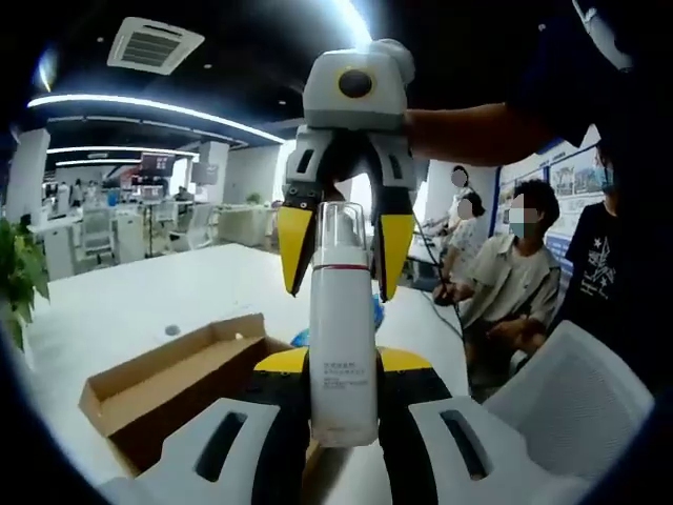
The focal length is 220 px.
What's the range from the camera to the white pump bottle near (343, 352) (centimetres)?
8.5 centimetres.
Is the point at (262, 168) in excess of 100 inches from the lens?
yes
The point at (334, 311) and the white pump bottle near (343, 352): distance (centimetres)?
About 1.8 centimetres apart.
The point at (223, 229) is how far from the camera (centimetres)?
It's about 408.3 centimetres away.
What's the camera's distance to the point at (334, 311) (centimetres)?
9.4 centimetres from the camera.
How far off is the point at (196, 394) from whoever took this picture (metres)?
Estimated at 0.177 metres.
